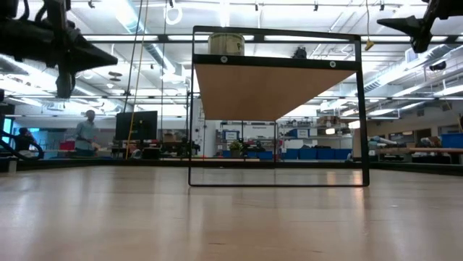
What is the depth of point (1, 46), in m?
0.368
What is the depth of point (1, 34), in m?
0.361
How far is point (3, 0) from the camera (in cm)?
37.0
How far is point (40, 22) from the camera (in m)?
0.400
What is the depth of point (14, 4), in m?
0.385
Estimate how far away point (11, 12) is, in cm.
39.2
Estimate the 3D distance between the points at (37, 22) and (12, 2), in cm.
4.0
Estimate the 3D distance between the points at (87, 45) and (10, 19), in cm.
10.6
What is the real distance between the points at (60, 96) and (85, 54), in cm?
10.6
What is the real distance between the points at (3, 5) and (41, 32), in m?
0.071
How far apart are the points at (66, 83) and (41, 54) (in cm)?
7.8
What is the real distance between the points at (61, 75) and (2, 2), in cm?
12.8
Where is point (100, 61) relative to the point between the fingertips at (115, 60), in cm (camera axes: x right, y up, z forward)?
-1.9, -0.6, -1.6
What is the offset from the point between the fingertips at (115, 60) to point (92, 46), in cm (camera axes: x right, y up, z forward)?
-3.2, 1.9, -2.2
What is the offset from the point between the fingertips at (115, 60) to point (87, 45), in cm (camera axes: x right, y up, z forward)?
-3.9, 2.0, -2.5
